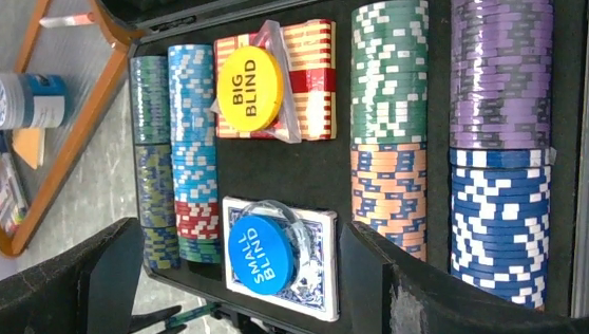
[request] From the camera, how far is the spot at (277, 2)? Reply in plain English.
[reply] Close to 27.2 cm.
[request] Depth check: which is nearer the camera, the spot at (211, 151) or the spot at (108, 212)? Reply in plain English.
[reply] Looks like the spot at (211, 151).
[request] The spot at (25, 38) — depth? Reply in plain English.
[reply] 58.3 cm from the camera.
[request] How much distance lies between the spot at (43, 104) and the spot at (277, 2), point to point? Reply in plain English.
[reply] Roughly 36.6 cm.
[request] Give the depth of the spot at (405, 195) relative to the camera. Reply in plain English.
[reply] Roughly 22.5 cm from the viewpoint.
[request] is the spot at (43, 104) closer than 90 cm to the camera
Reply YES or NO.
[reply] YES.
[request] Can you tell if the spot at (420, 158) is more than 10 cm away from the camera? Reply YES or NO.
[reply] YES.
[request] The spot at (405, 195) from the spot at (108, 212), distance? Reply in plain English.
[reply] Roughly 42.0 cm in a straight line.
